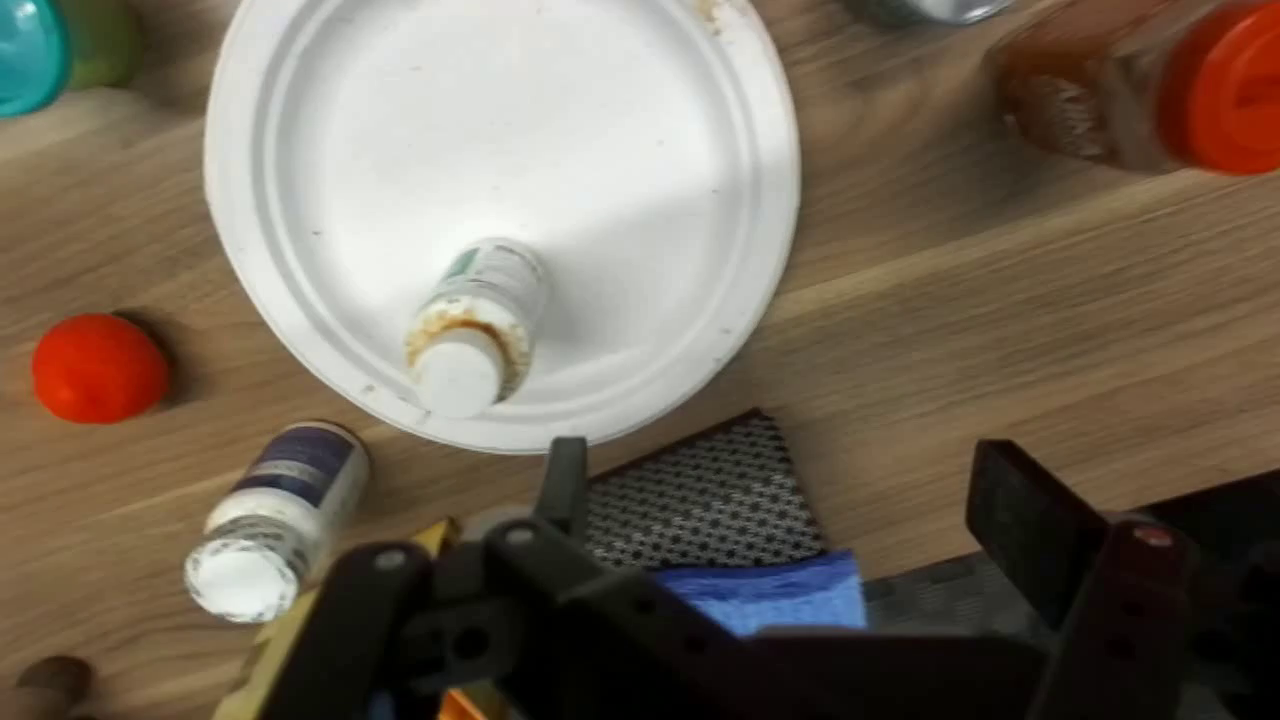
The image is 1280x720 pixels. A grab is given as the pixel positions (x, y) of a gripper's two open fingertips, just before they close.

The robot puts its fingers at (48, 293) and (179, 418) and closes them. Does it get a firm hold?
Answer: Yes

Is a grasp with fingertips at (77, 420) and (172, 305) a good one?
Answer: Yes

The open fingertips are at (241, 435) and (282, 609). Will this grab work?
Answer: Yes

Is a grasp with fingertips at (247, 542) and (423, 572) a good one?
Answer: No

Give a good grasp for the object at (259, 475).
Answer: [[194, 488], [348, 562]]

